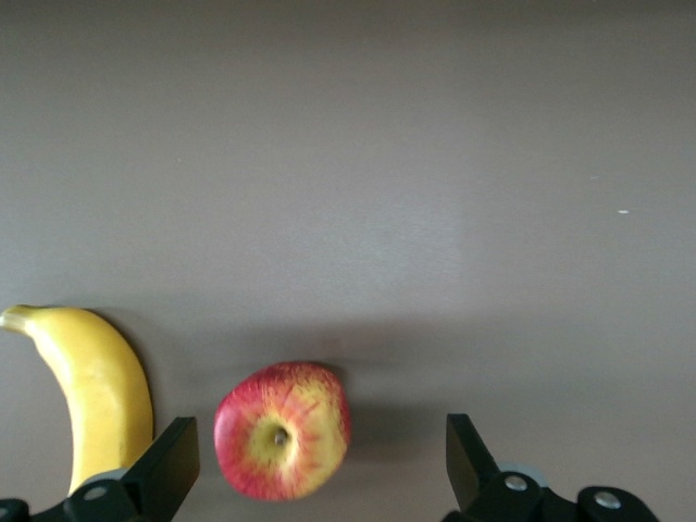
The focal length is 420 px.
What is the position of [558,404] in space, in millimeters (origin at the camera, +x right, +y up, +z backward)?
(130, -87, -263)

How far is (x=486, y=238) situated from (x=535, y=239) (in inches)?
1.23

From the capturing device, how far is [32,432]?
267 mm

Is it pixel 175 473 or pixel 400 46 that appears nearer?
pixel 175 473

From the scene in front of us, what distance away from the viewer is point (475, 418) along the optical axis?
0.263 m

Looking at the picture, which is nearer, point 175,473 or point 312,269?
point 175,473

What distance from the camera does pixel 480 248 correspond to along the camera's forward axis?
0.882 ft

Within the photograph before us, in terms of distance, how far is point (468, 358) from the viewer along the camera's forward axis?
265mm

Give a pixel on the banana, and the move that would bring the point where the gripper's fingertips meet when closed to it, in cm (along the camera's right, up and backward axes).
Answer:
(97, 393), offset (-13.4, -1.0, -7.3)

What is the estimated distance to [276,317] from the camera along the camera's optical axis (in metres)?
0.269

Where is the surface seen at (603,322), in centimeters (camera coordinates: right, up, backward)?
(15.9, -3.6, -26.5)

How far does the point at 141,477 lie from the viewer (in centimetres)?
11.4

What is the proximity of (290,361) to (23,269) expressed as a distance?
18.6 cm

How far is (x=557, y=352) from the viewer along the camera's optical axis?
264 millimetres

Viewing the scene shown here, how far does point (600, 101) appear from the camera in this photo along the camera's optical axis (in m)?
0.272

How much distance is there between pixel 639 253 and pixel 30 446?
40.7 centimetres

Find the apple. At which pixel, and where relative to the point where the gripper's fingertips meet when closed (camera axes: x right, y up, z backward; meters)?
[284, 431], offset (-0.024, -0.023, -0.053)

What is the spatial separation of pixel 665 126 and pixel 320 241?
236mm
